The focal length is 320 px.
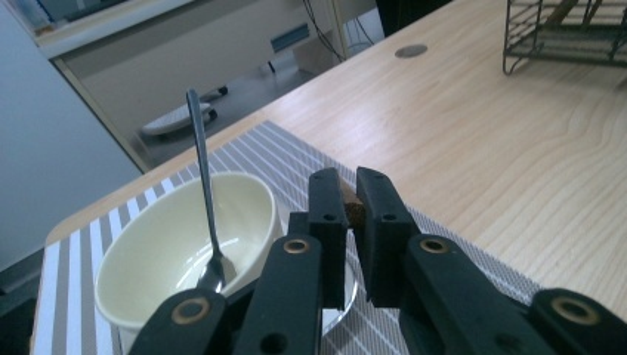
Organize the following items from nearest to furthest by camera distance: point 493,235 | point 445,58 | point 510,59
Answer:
point 493,235
point 510,59
point 445,58

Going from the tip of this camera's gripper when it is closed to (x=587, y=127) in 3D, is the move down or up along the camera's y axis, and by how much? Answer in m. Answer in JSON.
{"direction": "up", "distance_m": 0.049}

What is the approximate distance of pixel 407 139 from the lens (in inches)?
12.89

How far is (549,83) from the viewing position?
13.15 inches

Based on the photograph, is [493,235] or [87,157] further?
[87,157]

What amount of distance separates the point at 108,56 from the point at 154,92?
20.0 centimetres

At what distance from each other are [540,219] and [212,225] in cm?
23.3

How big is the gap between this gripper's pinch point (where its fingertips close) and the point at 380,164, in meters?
0.205

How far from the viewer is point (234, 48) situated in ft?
4.670

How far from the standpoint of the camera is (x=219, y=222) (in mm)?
260

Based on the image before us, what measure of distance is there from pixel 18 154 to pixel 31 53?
35.7 cm

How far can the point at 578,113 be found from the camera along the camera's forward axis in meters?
0.289

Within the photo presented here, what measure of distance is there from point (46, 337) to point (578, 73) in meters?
0.556

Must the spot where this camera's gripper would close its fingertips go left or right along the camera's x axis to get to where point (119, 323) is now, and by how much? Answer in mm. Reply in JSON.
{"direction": "left", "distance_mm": 111}

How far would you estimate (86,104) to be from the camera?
119.7 centimetres

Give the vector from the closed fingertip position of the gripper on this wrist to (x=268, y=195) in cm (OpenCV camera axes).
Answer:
(-4.1, 0.6, 10.5)

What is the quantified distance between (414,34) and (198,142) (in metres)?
0.445

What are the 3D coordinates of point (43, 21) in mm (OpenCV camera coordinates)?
(-939, -543, 1110)

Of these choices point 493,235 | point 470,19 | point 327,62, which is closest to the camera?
point 493,235

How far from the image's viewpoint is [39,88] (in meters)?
1.085

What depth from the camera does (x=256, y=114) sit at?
472mm

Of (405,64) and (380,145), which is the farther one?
(405,64)

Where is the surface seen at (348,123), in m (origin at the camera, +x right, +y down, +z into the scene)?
(0.042, -0.064, 0.383)

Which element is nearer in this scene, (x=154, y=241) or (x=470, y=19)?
(x=154, y=241)

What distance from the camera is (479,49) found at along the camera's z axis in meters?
0.435

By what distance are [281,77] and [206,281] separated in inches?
82.73

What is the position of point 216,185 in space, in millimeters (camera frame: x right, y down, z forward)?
(-75, 7, 250)
